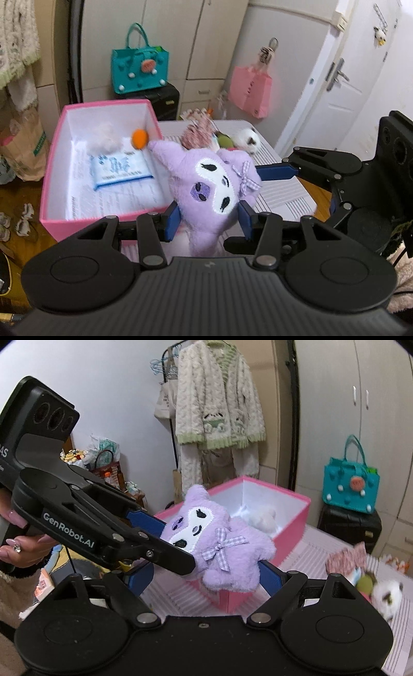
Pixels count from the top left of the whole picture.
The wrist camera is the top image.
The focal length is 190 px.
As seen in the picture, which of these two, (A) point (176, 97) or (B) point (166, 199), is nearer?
(B) point (166, 199)

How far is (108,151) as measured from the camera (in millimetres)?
381

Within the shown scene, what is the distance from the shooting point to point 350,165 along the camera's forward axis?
0.527 feet

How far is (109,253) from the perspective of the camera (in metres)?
0.06

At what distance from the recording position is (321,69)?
2.647 feet

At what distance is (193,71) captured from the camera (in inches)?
47.46

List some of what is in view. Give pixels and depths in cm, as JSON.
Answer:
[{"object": "white-and-brown plush", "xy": [249, 141], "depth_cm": 48.2}, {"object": "green ball", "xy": [225, 141], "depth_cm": 50.5}, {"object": "pink floral pouch", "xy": [196, 134], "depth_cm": 47.8}, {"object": "pink box", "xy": [52, 166], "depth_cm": 23.3}, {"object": "blue-and-white packet", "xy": [121, 168], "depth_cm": 36.8}, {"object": "purple plush", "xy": [211, 186], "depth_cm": 14.9}]

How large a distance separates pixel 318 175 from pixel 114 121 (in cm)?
42.4

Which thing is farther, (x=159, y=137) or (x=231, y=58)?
(x=231, y=58)

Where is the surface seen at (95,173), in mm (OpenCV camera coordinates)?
(-223, 28, 337)

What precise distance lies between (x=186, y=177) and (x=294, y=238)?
9.3cm

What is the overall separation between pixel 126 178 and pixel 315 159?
32.9 cm

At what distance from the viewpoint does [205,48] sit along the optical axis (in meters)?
1.12

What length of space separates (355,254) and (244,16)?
151.2 centimetres

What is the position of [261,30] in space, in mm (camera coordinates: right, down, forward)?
(348, -836, 1005)

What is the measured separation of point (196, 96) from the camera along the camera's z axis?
1377 mm

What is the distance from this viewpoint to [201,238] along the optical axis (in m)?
0.14

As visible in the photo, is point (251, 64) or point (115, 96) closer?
point (115, 96)
